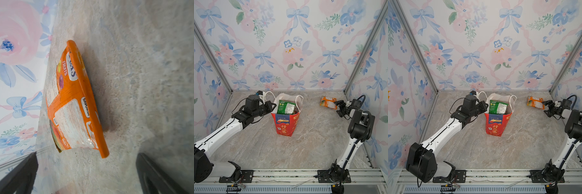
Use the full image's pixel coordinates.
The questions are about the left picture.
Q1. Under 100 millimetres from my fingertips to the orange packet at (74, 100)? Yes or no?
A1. yes

